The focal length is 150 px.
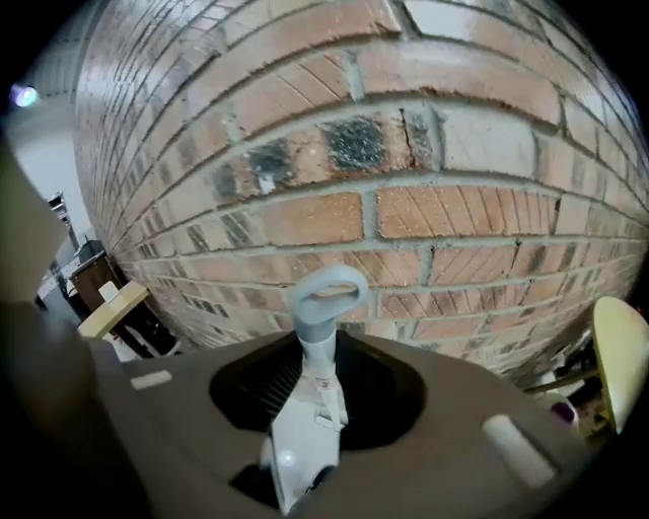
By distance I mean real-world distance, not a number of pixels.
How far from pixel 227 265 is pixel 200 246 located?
6.4 centimetres

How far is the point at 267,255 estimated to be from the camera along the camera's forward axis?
0.193 meters

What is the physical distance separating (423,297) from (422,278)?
3.2 centimetres

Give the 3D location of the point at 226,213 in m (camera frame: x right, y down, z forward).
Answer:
(-0.125, -0.056, 0.173)

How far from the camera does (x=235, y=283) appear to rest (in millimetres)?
243

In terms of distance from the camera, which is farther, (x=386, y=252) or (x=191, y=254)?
(x=191, y=254)

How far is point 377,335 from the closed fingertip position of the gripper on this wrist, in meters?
0.169

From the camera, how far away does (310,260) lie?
0.588 feet

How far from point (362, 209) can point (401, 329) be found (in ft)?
0.629

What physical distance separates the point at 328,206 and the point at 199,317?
21.82 inches

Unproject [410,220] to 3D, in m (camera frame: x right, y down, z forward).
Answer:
(0.080, -0.034, 0.129)

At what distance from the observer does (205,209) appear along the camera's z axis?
6.99 inches

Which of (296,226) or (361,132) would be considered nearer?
(361,132)

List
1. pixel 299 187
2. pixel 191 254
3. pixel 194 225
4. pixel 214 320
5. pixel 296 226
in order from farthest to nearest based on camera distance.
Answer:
pixel 214 320 → pixel 191 254 → pixel 194 225 → pixel 296 226 → pixel 299 187

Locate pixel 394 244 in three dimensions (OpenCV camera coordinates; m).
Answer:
(0.071, -0.012, 0.145)

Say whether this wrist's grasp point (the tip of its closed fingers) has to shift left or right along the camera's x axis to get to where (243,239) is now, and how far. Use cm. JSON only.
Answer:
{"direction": "left", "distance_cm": 9.9}

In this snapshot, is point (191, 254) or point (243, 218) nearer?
point (243, 218)

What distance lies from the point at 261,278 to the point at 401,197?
20.7 centimetres

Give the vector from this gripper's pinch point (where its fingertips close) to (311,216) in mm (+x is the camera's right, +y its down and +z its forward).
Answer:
(-5, -94, 44)

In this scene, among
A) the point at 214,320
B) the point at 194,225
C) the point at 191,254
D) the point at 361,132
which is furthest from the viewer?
the point at 214,320

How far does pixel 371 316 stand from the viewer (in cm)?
20.6

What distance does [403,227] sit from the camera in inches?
5.29

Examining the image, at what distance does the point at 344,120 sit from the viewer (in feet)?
0.323

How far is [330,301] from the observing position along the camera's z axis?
0.260ft

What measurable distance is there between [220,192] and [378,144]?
179mm

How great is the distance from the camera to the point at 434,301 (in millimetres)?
169

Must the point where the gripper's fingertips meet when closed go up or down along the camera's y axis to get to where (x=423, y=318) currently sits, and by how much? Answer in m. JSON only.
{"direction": "down", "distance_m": 0.035}
